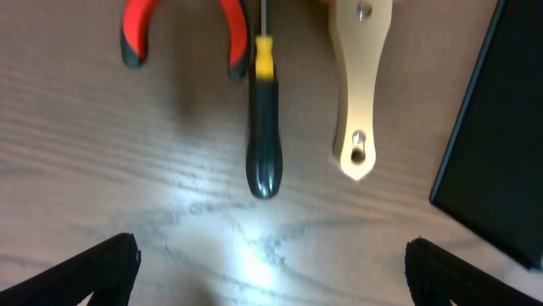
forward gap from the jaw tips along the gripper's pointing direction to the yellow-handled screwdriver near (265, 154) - 81 mm
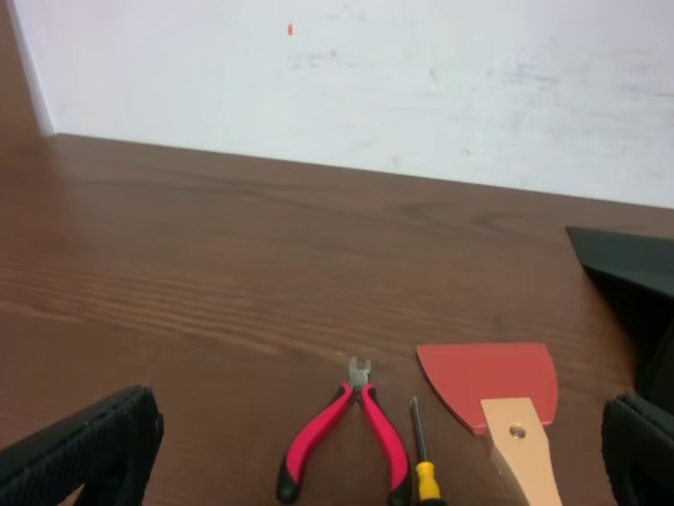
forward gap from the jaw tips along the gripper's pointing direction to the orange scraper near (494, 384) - 165 mm
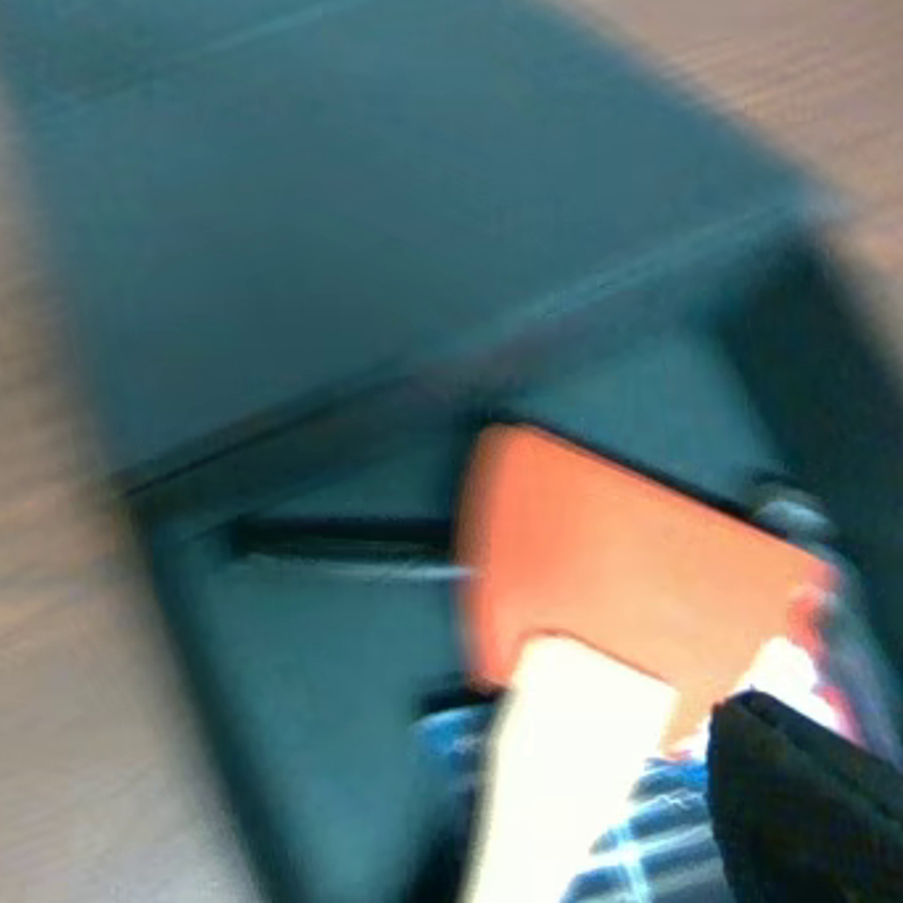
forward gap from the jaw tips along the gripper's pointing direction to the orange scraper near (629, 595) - 123 mm
